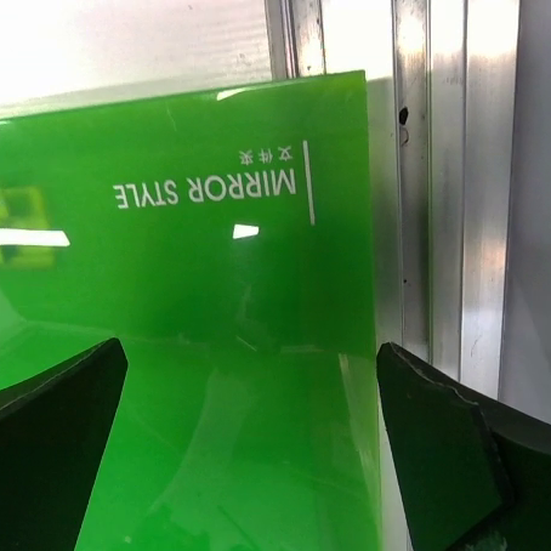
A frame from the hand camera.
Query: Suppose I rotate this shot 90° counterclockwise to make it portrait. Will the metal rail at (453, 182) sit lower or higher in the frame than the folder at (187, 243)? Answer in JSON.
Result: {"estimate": "higher"}
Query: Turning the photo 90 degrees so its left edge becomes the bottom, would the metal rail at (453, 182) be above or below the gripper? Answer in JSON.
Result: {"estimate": "above"}
